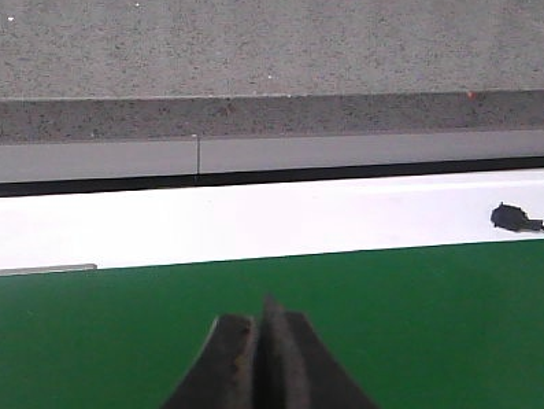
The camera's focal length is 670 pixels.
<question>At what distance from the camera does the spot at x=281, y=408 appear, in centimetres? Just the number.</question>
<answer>9.7</answer>
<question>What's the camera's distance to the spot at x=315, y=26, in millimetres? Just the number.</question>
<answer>669</answer>
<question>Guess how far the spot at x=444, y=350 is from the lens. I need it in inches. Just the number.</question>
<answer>15.6</answer>
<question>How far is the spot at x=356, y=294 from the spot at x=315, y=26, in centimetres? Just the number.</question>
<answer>33.7</answer>
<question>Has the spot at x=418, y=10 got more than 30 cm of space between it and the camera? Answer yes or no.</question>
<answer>yes</answer>
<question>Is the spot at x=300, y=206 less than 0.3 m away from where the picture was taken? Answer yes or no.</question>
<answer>no</answer>
